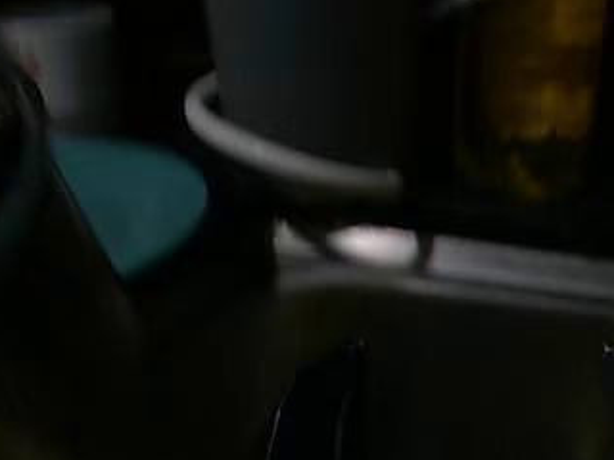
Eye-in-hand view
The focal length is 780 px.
What depth would a depth sensor at the camera report for the point at (426,259), in metres?
Answer:
0.43 metres
which of the point at (85,29) and the point at (357,54) does the camera see from farther away
Answer:
The point at (85,29)
Depth of the point at (532,246) from the viewer, in metres?
Answer:
0.41 metres
How far do you reckon the point at (85,29) is from the point at (532,246), in metres?
Answer:
0.31 metres
What's the depth to the point at (572,299), in metres?
Answer:
0.39 metres
Need depth of the point at (584,227) from the camera. Report lengths in metres.
Answer:
0.41 metres
